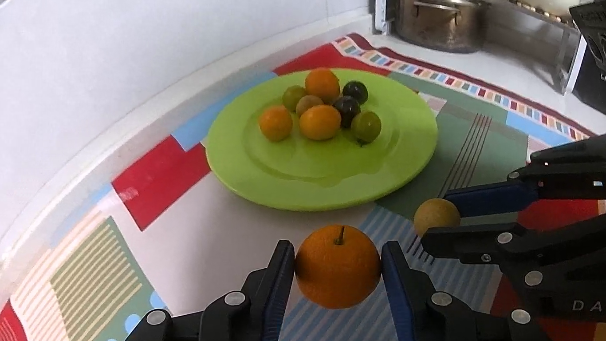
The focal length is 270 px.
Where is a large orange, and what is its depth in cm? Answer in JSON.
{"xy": [322, 82], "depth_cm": 26.7}
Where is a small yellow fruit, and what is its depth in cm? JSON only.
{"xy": [438, 212], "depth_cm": 14.0}
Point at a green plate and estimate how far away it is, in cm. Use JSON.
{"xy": [300, 174], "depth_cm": 21.9}
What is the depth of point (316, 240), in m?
0.117
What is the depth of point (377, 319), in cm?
14.2
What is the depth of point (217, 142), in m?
0.233
